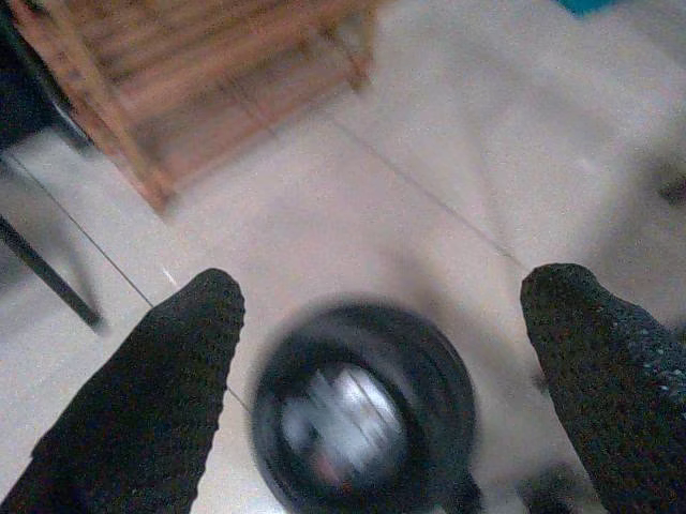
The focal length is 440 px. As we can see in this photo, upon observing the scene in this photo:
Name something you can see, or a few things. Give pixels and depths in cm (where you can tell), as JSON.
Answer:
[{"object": "pale tiled floor", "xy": [471, 138]}, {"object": "round black rubbish bin", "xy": [363, 412], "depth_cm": 68.4}]

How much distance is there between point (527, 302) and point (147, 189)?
740mm

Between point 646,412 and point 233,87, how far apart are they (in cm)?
98.8

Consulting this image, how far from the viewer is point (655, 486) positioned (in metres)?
0.061

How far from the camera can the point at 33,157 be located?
2.738 ft

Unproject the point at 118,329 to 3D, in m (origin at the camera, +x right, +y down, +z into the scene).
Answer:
(-0.372, 0.118, 0.711)

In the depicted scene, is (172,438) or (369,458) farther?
(369,458)

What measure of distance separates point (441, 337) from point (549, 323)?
1.496 feet

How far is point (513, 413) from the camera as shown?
727mm

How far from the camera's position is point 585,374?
0.076 metres

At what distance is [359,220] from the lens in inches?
33.69

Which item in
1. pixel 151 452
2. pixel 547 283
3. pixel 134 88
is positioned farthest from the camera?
pixel 134 88

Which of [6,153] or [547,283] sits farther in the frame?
[6,153]

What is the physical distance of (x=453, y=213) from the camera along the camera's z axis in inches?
34.95

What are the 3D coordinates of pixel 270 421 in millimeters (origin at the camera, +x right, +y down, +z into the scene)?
(-98, 214, 565)

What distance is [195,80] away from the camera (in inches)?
24.86

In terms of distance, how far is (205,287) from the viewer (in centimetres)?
9.1

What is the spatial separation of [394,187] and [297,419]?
1.591 feet
